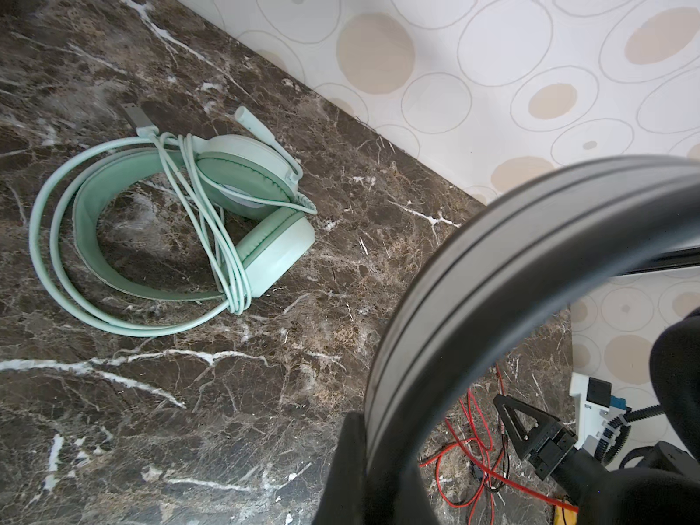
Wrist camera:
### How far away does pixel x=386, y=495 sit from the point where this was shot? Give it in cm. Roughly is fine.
6 cm

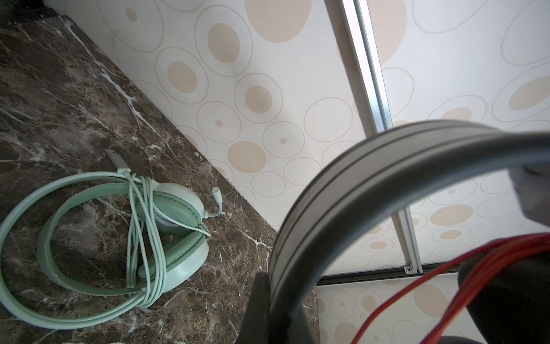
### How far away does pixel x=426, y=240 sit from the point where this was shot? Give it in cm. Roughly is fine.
68 cm

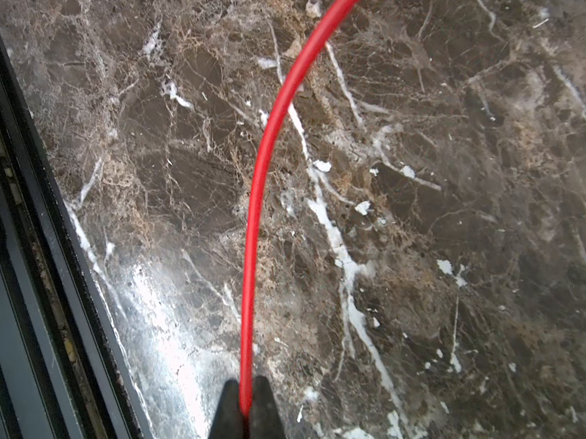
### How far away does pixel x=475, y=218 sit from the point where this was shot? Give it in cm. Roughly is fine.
22 cm

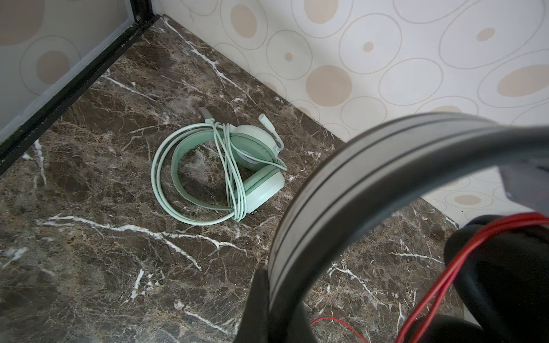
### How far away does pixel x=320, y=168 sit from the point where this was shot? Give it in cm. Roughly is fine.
7 cm

